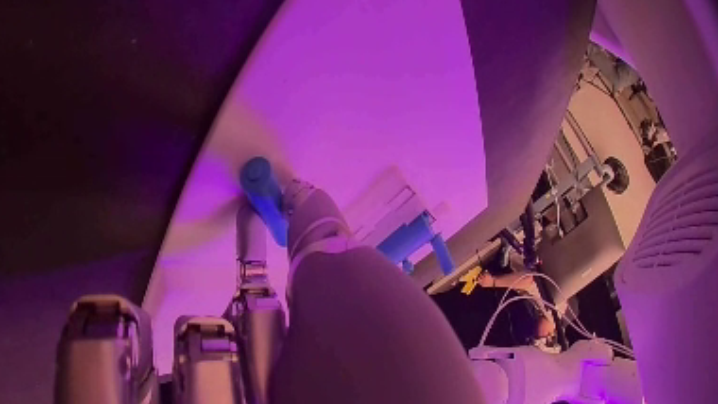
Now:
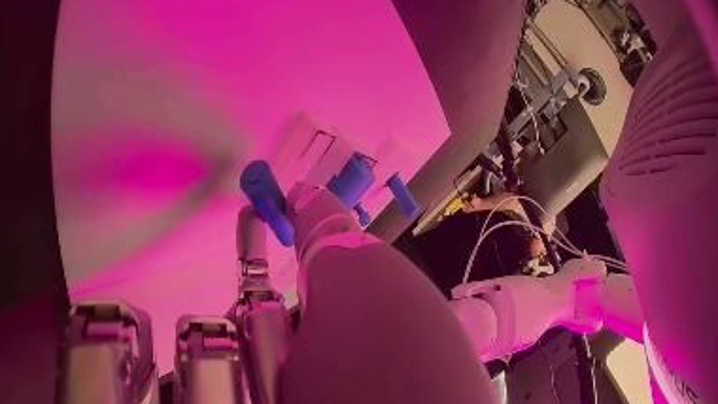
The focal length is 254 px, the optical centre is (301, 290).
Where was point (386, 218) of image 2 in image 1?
[422, 271]
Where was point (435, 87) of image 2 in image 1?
[487, 164]
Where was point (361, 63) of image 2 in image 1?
[445, 136]
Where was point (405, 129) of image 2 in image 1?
[456, 195]
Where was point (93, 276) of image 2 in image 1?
[186, 252]
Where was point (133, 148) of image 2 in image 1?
[276, 149]
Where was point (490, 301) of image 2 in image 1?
[503, 366]
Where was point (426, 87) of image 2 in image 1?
[480, 163]
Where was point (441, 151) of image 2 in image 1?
[476, 220]
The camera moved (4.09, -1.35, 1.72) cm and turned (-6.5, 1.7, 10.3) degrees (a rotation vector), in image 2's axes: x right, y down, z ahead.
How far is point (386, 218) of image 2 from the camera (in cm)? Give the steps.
Same point in image 1: (422, 271)
Lens distortion: too large to triangulate
Estimated depth ~ 43.2 cm
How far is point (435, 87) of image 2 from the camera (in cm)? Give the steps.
Same point in image 1: (487, 164)
Lens distortion: too large to triangulate
Estimated depth ~ 17.6 cm
